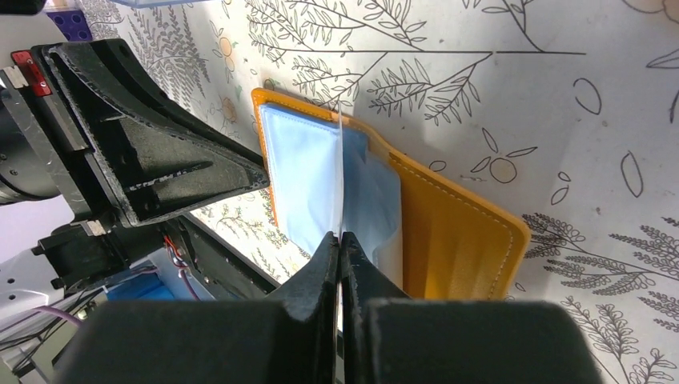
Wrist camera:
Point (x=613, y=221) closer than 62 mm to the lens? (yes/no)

no

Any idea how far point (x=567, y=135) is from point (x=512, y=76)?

24 mm

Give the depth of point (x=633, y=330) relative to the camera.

111 mm

